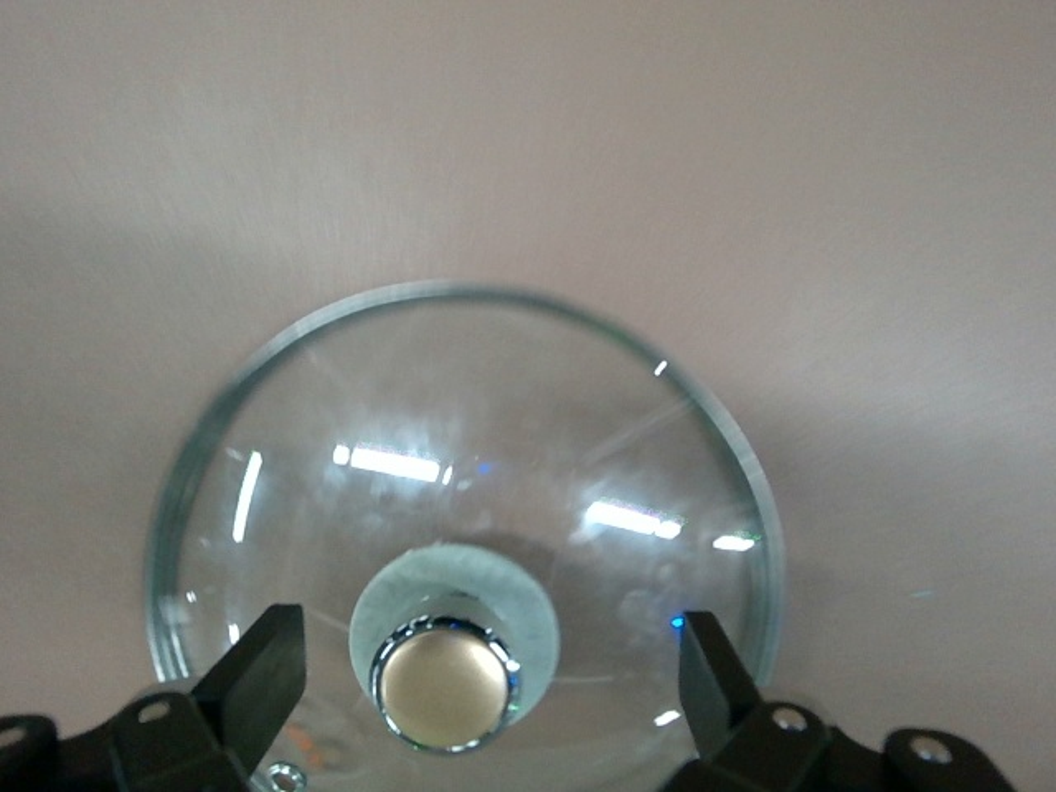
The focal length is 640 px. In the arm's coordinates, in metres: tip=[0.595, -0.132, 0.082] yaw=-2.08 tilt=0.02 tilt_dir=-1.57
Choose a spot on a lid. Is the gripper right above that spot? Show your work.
Lid: pixel (492, 494)
Spot straight below the gripper: (497, 599)
Gap right in the image ≈ -0.003 m
Gap up in the image ≈ 0.022 m
Image right, in the arm's axes = (cos(yaw), sin(yaw)) = (cos(-2.08), sin(-2.08)) = (-0.487, -0.873)
Image up, in the arm's axes = (-sin(yaw), cos(yaw)) = (0.873, -0.487)
Move = gap right × image right + gap up × image up = -0.003 × (-0.487, -0.873) + 0.022 × (0.873, -0.487) = (0.021, -0.008) m
New position = tip + move = (0.595, -0.132) + (0.021, -0.008) = (0.616, -0.140) m
Length of the move = √(0.021² + (-0.008)²) = 0.022 m
Lined up (within 0.02 m)? 0.022 ≥ 0.02, so no
